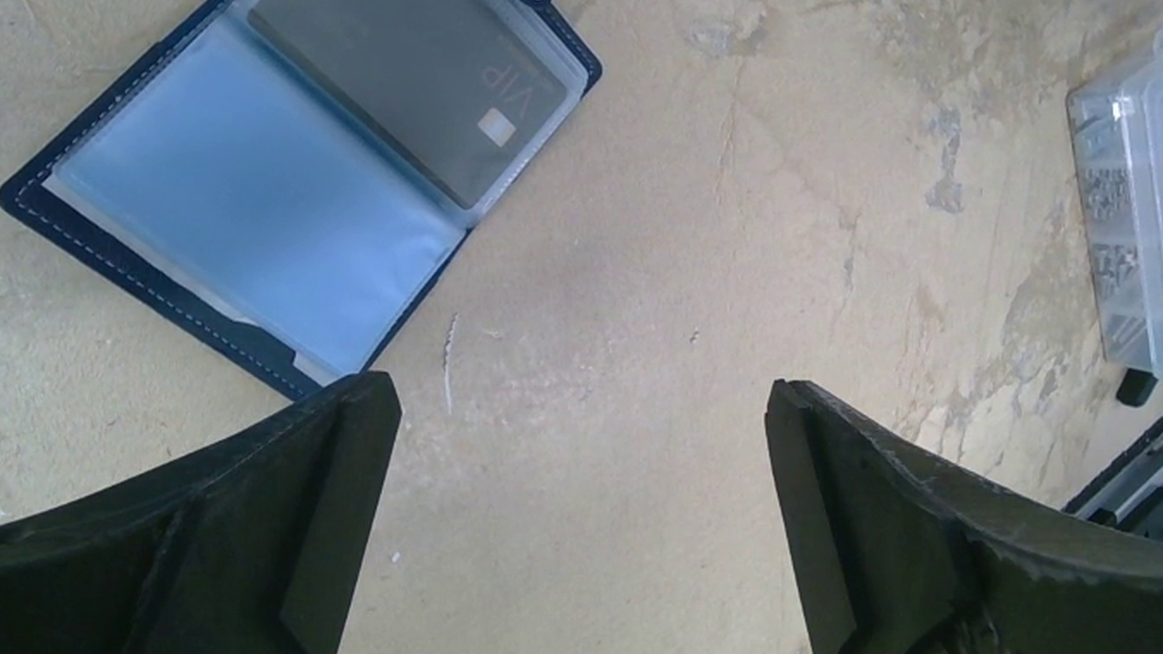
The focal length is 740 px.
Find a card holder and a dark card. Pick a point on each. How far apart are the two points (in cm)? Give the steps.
Card holder: at (270, 186), depth ≈ 21.0 cm
Dark card: at (372, 14), depth ≈ 21.8 cm
Difference in the image plane ≈ 5.8 cm
Depth difference = 21.8 - 21.0 = 0.8 cm
Distance = sqrt(difference in the image plane^2 + depth difference^2) = sqrt(5.8^2 + 0.8^2) = 5.9 cm
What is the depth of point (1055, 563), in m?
0.06
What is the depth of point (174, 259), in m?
0.20
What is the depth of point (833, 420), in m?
0.11
